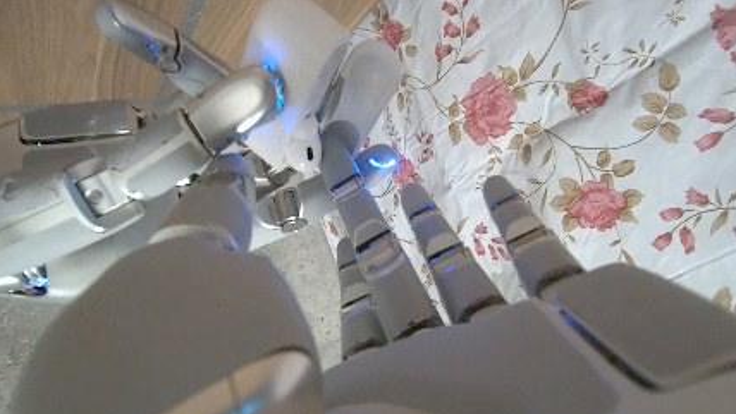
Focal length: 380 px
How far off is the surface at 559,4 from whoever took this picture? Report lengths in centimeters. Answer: 43.8 cm.
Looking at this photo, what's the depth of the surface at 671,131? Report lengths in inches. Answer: 15.3 in.
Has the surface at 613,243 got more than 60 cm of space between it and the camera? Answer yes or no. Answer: No.
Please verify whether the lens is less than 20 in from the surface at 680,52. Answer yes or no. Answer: Yes.
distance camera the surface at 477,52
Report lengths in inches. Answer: 20.5 in.
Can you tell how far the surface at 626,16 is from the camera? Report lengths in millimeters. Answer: 395 mm.
